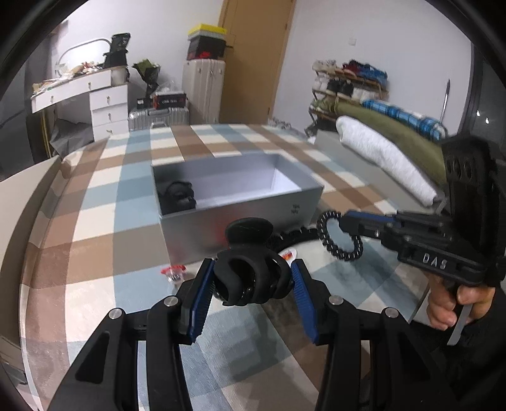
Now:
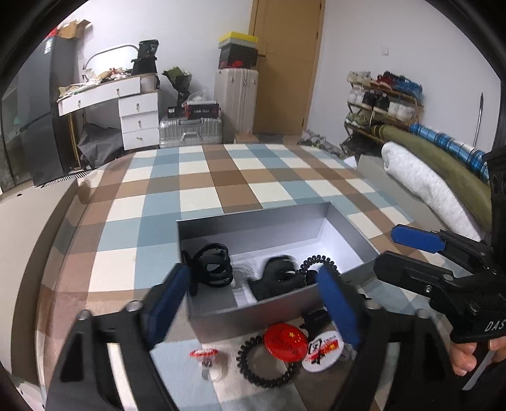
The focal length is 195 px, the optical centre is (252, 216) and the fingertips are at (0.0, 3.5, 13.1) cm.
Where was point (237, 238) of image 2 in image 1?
[200, 183]
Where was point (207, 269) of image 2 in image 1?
[174, 196]
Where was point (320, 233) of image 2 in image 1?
[273, 184]
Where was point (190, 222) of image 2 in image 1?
[161, 167]
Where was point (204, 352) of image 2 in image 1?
[174, 268]
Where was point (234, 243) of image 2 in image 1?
[198, 187]
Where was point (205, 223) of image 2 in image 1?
[174, 169]
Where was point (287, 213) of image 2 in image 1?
[241, 162]
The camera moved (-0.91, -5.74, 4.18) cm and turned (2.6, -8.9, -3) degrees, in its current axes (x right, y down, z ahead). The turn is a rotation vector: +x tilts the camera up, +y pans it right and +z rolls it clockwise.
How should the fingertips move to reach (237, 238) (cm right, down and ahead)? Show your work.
Match in image 1: (200, 183)
Lens distortion: small
With the camera's turn undone = (200, 183) rotated by (-2.6, 8.9, 3) degrees = (233, 191)
Disparity in y = 191 - 238 = -47 px
Pixels from centre = 191 - 216 = -25 px
Depth = (focal length * move down - pixels from centre * move ahead) / disparity = (195 * (-5.74) - (-25) * 4.18) / (-47) = (-1119.3 - (-104.5)) / (-47) = -1014.8 / (-47) = 21.6 cm
Right of the camera = (x - centre x) * depth / focal length = (237 - 252) * 21.6 / 195 = -1.7 cm
Down from the camera = (y - centre y) * depth / focal length = (238 - 216) * 21.6 / 195 = 2.4 cm
Offset = (right, down, depth) - fingertips = (-1.7, 2.4, 21.6) - (0.0, 3.5, 13.1) = (-1.7, -1.1, 8.5) cm
Would the fingertips close on that exact spot? no
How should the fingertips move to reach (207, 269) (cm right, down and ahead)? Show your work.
Match in image 1: (174, 196)
Lens distortion: small
With the camera's turn undone = (174, 196) rotated by (-2.6, 8.9, 3) degrees = (208, 203)
Disparity in y = 203 - 269 = -66 px
Pixels from centre = 203 - 216 = -13 px
Depth = (focal length * move down - pixels from centre * move ahead) / disparity = (195 * (-5.74) - (-13) * 4.18) / (-66) = (-1119.3 - (-54.34)) / (-66) = -1064.96 / (-66) = 16.1 cm
Right of the camera ≈ -4.0 cm
Down from the camera ≈ 4.6 cm
Offset = (right, down, depth) - fingertips = (-4.0, 4.6, 16.1) - (0.0, 3.5, 13.1) = (-4.0, 1.1, 3.0) cm
Would the fingertips close on that exact spot? no
